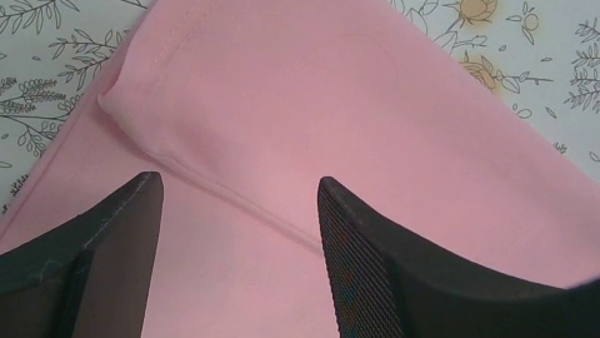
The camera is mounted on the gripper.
Measured along the approach axis, the fingertips are short of the pink cloth located at (268, 78) by 7.2 centimeters.
Compared with the fingertips, the pink cloth located at (268, 78) sits off to the side by 1.3 centimeters to the right.
